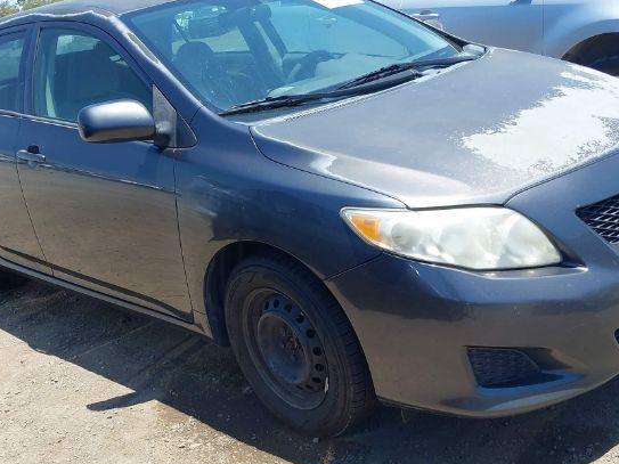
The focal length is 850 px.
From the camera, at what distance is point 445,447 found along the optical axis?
3155 millimetres

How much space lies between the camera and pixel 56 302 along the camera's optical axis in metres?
5.24

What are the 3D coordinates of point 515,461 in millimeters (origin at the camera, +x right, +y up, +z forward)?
(732, -813, 3011)

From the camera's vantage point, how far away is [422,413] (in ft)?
10.8

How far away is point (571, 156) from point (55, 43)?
2659 mm

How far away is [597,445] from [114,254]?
2205 mm

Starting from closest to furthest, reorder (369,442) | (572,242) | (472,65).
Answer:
(572,242) < (369,442) < (472,65)

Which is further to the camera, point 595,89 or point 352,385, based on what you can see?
point 595,89

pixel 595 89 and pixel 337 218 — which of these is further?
pixel 595 89

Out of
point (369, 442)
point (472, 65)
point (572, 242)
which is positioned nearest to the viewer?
point (572, 242)

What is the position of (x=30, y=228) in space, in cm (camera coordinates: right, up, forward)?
(-147, 2, 442)

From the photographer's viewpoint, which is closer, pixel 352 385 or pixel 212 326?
pixel 352 385

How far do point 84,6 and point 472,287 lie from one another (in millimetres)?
2596

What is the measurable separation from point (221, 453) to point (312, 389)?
462 millimetres

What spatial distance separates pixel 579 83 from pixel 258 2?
1.61 metres

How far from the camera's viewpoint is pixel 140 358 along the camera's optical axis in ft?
13.9

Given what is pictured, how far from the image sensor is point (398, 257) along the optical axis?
272 centimetres

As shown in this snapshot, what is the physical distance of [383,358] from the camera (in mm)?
2865

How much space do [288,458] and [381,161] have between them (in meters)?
1.19

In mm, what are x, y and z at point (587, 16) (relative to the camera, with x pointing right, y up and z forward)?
(1829, 1417, 5585)

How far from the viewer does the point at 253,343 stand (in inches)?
133

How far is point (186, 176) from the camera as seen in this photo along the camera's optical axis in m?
3.38

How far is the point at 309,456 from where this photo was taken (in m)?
3.22
